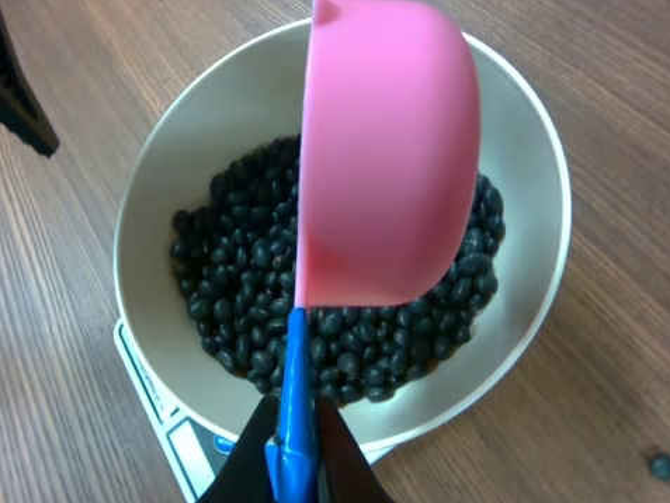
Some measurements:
The camera's distance to point column 669, row 472 comes out to 198 mm.
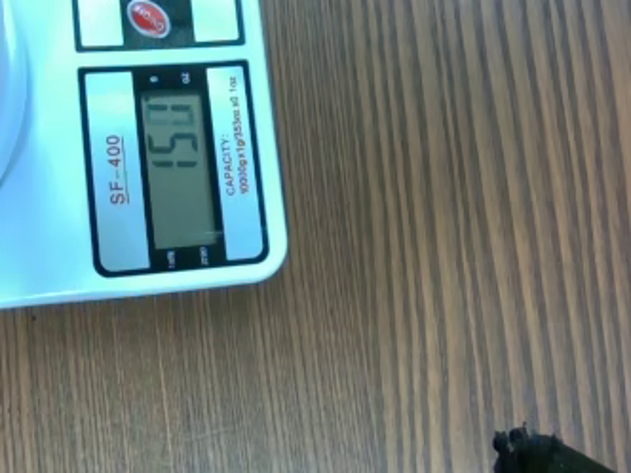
The camera's distance to point column 137, row 219 comes out to 191 mm.
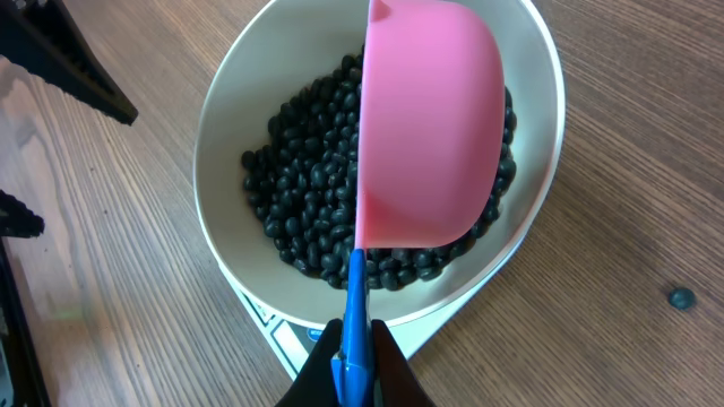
The camera's distance to point column 373, row 92 comes out to 92 mm.
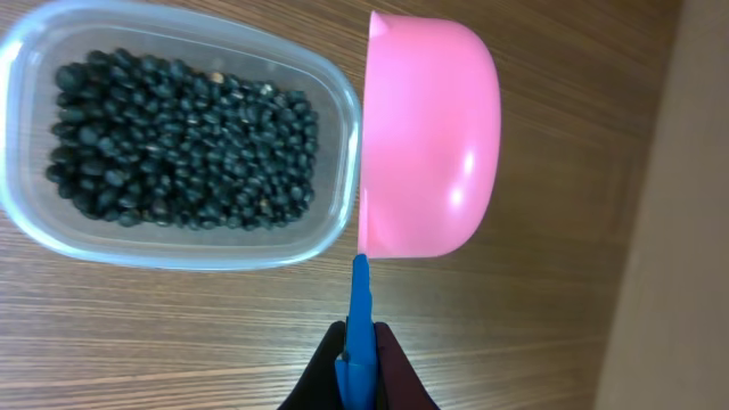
The camera's distance to point column 128, row 322 comes out to 241 mm.
